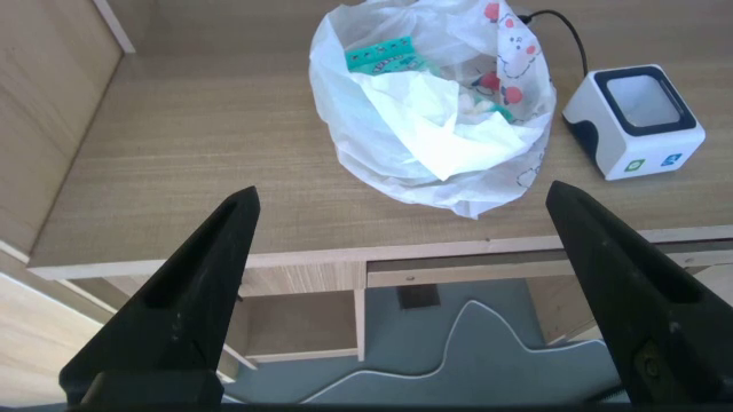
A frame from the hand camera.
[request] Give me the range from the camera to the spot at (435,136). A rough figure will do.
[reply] 13 inches
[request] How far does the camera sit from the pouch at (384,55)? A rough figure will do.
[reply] 18 inches
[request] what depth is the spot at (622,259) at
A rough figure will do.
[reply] 4 inches
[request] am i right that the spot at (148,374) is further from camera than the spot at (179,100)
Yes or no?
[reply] no
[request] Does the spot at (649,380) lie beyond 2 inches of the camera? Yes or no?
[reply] yes
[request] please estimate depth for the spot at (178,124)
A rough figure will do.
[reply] 17 inches
